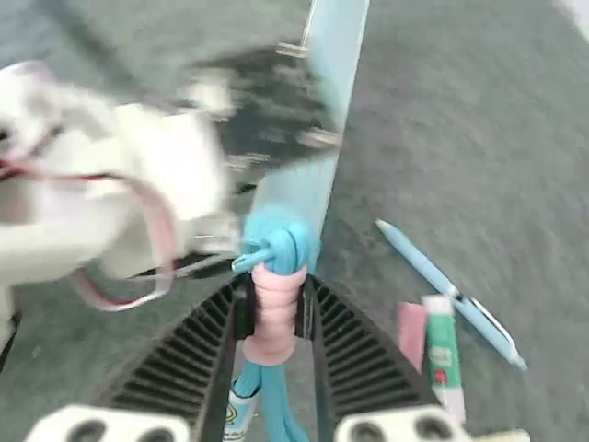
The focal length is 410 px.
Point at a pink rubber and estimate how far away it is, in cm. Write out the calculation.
Position in the image: (411, 335)
Edge pixels: (398, 337), (424, 337)
Size in pixels = 424 - 398 = 26 px
Real size ≈ 1.8 cm
Depth = focal length · real size / size in pixels = 410 · 1.8 / 26 = 28.4 cm
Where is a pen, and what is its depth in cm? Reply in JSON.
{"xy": [452, 285], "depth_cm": 29.9}
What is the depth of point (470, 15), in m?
0.373
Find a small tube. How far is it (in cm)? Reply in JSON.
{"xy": [443, 354], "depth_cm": 27.8}
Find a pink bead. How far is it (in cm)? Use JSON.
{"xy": [274, 318], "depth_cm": 12.7}
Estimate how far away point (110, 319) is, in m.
0.261
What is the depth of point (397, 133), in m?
0.327
